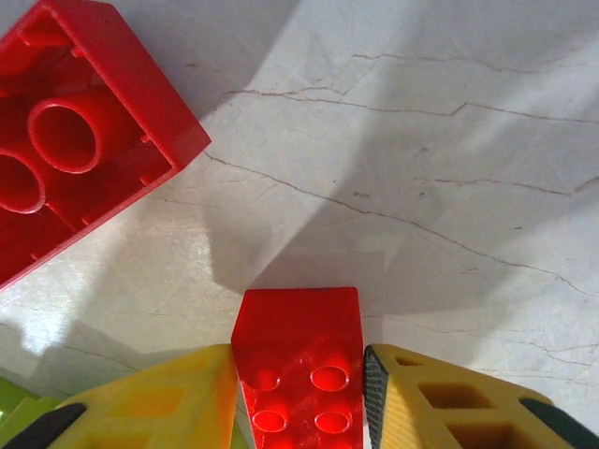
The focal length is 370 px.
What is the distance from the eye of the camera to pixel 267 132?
3.29 inches

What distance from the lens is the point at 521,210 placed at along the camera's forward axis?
87mm

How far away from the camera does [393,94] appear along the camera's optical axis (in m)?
0.078

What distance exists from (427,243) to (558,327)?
4.8 cm

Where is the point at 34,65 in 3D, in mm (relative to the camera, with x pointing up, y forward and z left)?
(29, 66, 48)

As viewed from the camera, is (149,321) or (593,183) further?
(149,321)

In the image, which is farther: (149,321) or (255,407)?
(149,321)

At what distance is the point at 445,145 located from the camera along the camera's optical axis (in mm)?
82

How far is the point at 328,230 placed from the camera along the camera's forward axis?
0.094 m

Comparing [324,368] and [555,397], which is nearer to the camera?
[324,368]

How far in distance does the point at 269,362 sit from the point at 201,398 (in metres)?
0.024

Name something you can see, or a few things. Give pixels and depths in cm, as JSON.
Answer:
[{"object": "upturned red lego", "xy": [75, 122], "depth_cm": 6.8}]

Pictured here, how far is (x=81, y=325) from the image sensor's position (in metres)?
0.117

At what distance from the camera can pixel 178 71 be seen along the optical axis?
0.079 meters

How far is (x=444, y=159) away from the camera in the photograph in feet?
0.274

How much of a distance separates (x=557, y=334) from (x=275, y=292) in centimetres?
8.1

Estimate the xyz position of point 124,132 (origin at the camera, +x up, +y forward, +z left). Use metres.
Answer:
(0.017, 0.068, 0.032)

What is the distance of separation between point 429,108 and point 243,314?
6.5cm
